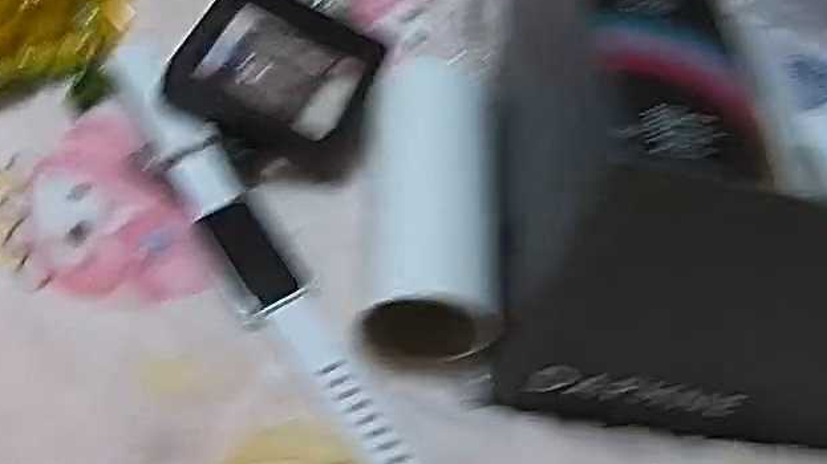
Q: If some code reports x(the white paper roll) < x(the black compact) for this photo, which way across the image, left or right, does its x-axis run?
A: Left
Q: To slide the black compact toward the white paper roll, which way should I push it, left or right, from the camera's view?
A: Right
